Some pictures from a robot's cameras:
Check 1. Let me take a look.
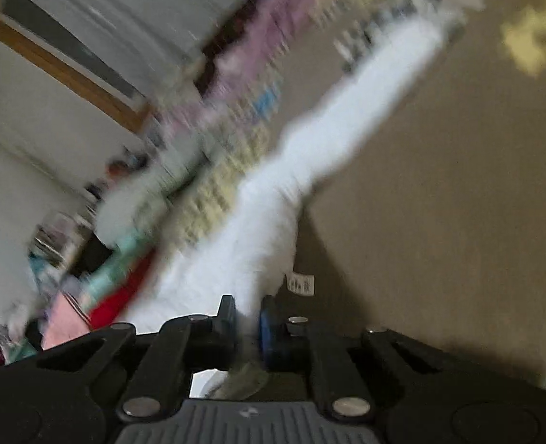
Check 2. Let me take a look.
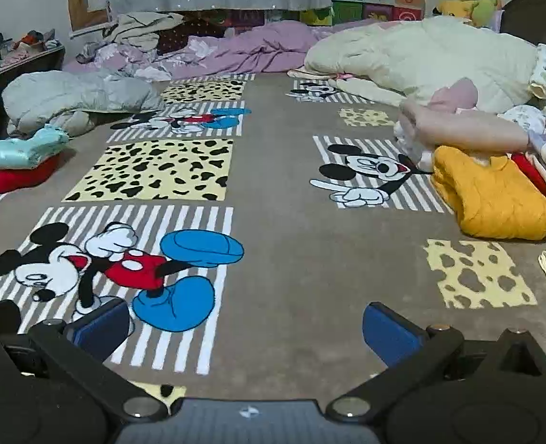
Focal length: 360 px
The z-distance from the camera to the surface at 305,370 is thirty-one centimetres.
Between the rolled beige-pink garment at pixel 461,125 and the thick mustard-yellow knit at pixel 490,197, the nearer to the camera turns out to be the thick mustard-yellow knit.
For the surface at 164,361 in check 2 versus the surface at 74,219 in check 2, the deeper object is the surface at 74,219 in check 2.
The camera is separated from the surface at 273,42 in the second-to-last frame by one hundred eighteen centimetres.
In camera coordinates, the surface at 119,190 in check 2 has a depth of fifty-nine centimetres.
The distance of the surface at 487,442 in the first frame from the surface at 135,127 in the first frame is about two hundred fifteen centimetres.
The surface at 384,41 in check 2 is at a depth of one hundred one centimetres.
